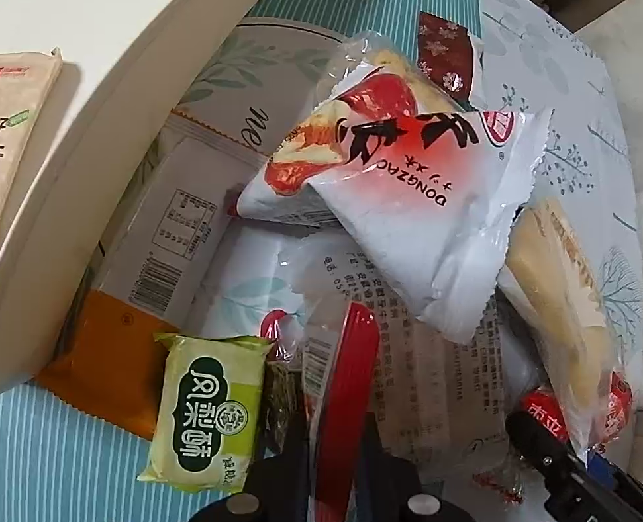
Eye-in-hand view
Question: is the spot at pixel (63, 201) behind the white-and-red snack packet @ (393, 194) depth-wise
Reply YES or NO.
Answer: NO

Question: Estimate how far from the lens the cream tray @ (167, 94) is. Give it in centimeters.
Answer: roughly 14.9 cm

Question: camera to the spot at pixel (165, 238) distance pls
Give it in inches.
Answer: roughly 6.0 in

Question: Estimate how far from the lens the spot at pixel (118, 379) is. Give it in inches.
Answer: roughly 5.4 in

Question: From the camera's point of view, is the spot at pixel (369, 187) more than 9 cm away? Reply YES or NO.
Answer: YES

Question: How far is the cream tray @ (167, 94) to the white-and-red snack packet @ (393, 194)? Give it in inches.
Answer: roughly 4.0 in

